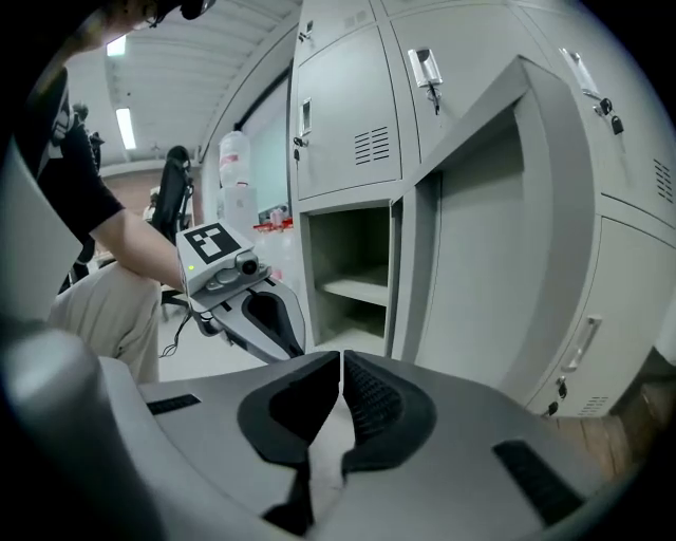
Estimate the camera's range to the point at (466, 266). Report lengths in inches.
Answer: 8.5 in
Can you tell me whether the point at (292, 318) or the point at (446, 318) is closer to the camera?
Answer: The point at (292, 318)
please estimate depth for the point at (461, 192)
Report lengths in inches.
Answer: 7.6 in
Who's farther from the camera here, the point at (218, 202) or the point at (254, 171)?
Answer: The point at (254, 171)
What depth does the camera see the point at (474, 227) at (inches)?
Answer: 7.7 in
